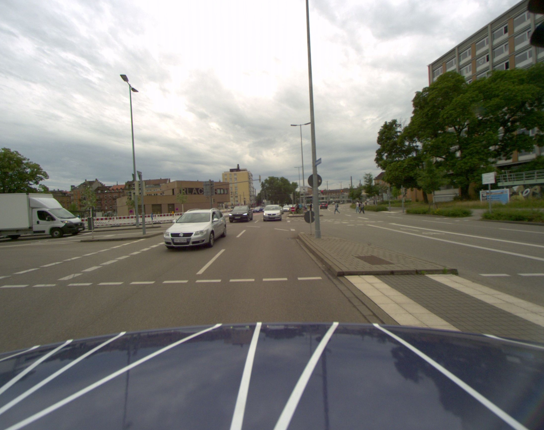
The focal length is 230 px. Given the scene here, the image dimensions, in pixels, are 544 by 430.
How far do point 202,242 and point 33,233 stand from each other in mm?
15676

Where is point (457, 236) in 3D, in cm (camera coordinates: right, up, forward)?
(884, -103, 1143)

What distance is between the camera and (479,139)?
31.1 metres

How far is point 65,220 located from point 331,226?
19.4m

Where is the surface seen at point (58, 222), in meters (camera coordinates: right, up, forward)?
(-14.86, -0.51, 14.90)

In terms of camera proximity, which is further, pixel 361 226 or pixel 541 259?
pixel 361 226

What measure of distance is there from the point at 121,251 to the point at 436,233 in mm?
15148

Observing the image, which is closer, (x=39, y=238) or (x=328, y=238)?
(x=328, y=238)

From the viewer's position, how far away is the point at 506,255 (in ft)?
24.7

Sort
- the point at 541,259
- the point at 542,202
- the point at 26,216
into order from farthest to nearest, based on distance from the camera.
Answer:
the point at 542,202
the point at 26,216
the point at 541,259

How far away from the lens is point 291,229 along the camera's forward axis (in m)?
15.9

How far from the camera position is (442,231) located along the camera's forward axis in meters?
13.3

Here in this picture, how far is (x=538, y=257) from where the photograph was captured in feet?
23.4

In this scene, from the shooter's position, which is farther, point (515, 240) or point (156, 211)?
point (156, 211)

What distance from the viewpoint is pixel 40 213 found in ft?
49.8

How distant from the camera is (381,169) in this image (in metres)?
42.3

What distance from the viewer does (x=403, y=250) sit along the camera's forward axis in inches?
338

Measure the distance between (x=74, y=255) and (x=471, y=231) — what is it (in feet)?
63.2

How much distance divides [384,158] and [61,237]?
46774 mm

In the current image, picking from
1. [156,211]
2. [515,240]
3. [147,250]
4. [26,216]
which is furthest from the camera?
[156,211]

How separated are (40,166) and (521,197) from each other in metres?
102

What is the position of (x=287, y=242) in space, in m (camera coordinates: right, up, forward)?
(0.67, -1.27, 10.78)

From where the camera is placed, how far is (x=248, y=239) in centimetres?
1134
